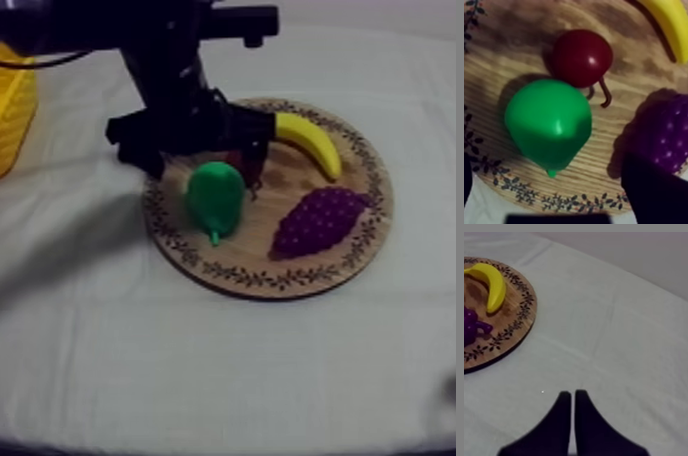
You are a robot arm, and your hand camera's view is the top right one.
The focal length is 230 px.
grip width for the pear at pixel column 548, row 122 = 64 mm
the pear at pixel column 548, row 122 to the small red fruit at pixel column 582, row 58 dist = 54 mm
